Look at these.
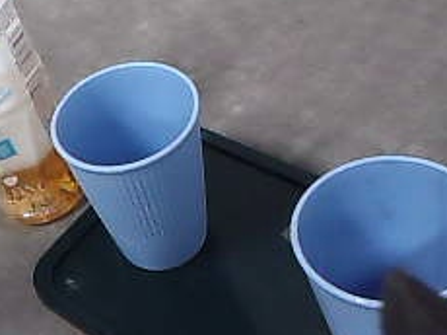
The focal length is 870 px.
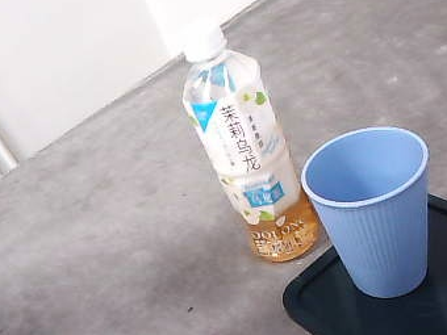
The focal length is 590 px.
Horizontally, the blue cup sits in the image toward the right.
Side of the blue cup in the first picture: left.
